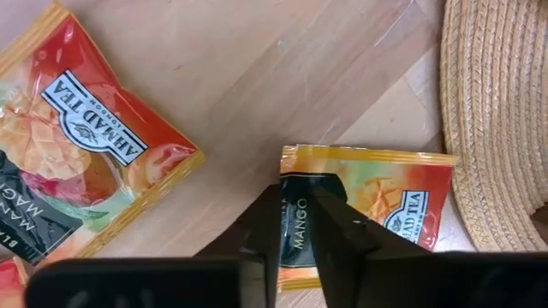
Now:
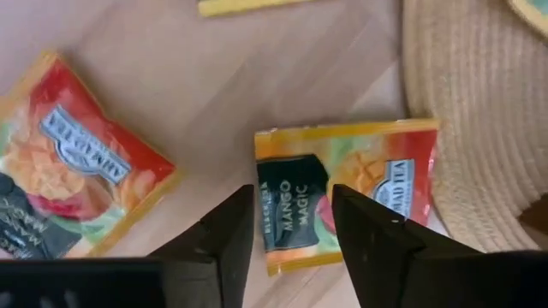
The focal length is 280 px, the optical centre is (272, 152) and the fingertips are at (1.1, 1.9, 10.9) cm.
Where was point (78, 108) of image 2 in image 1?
[90, 75]
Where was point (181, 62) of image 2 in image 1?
[207, 34]
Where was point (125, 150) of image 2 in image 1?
[142, 126]
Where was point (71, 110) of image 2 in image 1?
[82, 77]
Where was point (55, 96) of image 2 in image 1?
[63, 59]
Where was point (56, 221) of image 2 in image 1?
[54, 204]
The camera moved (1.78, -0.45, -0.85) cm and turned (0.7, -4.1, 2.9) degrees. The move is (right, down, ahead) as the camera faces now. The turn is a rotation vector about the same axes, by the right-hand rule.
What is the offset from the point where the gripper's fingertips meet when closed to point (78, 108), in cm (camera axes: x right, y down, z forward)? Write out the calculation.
Match in image 1: (90, 75)
Lens distortion: small
With the camera's turn undone = (90, 75) rotated by (-0.7, 4.1, -2.9) degrees = (114, 90)
Parallax in x = 114 − 78 = 36 px
Pixels from centre = 114 − 272 = -158 px
Depth = (focal length × move right − pixels from centre × move ahead) ÷ parallax = (280 × 1.78 − (-158) × (-0.85)) ÷ 36 = (498.4 − 134.3) ÷ 36 = 364.1 ÷ 36 = 10.1 cm
Right of the camera = (x − centre x) × depth ÷ focal length = (78 − 272) × 10.1 ÷ 280 = -7.0 cm
Down from the camera = (y − centre y) × depth ÷ focal length = (108 − 152) × 10.1 ÷ 280 = -1.6 cm
Offset = (right, down, depth) − fingertips = (-7.0, -1.6, 10.1) − (1.1, 1.9, 10.9) = (-8.1, -3.5, -0.8) cm
If I closed now, would that point be between the fingertips? no
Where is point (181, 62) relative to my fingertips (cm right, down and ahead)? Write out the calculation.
Match in image 1: (207, 34)
Lens distortion: small
With the camera's turn undone = (207, 34) rotated by (-0.7, 4.1, -2.9) degrees = (222, 43)
Parallax in x = 222 − 181 = 41 px
Pixels from centre = 222 − 272 = -50 px
Depth = (focal length × move right − pixels from centre × move ahead) ÷ parallax = (280 × 1.78 − (-50) × (-0.85)) ÷ 41 = (498.4 − 42.5) ÷ 41 = 455.9 ÷ 41 = 11.1 cm
Right of the camera = (x − centre x) × depth ÷ focal length = (181 − 272) × 11.1 ÷ 280 = -3.6 cm
Down from the camera = (y − centre y) × depth ÷ focal length = (62 − 152) × 11.1 ÷ 280 = -3.6 cm
Offset = (right, down, depth) − fingertips = (-3.6, -3.6, 11.1) − (1.1, 1.9, 10.9) = (-4.7, -5.5, 0.2) cm
If I closed now, would that point be between the fingertips? no
